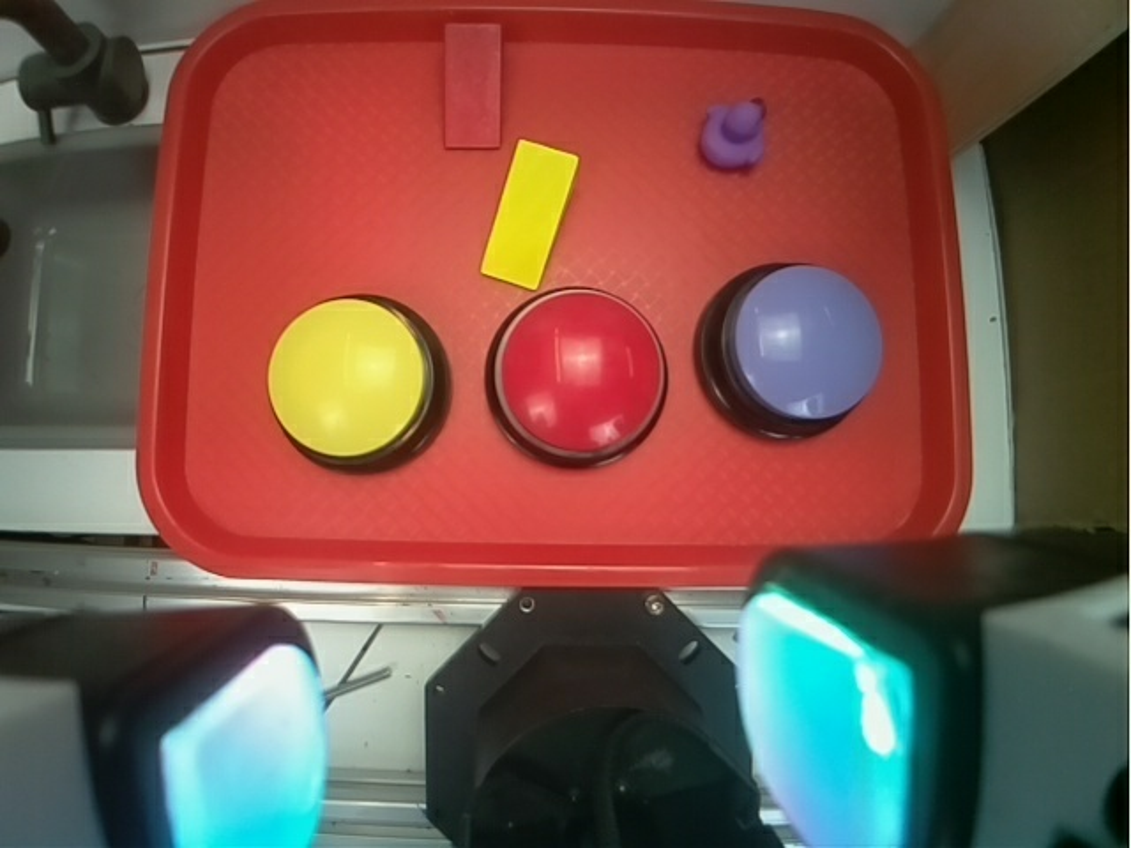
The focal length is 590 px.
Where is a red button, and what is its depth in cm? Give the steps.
Position in the image: (578, 373)
Edges: (577, 288), (577, 465)
Apparent span = 465 - 288 = 177 px
Actual span: about 8.2 cm
Depth = focal length * actual span / apparent span = 590 * 8.2 / 177 = 27.3 cm
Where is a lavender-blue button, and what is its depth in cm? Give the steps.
Position in the image: (794, 345)
Edges: (721, 347), (882, 347)
Apparent span = 882 - 721 = 161 px
Actual span: about 7.5 cm
Depth = focal length * actual span / apparent span = 590 * 7.5 / 161 = 27.5 cm
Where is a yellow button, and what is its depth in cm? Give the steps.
Position in the image: (352, 380)
Edges: (267, 378), (425, 378)
Apparent span = 425 - 267 = 158 px
Actual span: about 7.3 cm
Depth = focal length * actual span / apparent span = 590 * 7.3 / 158 = 27.3 cm
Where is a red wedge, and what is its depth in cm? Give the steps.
Position in the image: (470, 83)
Edges: (444, 86), (500, 86)
Apparent span = 500 - 444 = 56 px
Actual span: about 3.0 cm
Depth = focal length * actual span / apparent span = 590 * 3.0 / 56 = 31.6 cm
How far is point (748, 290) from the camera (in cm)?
26.8
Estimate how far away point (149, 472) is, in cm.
27.8
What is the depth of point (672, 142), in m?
0.30
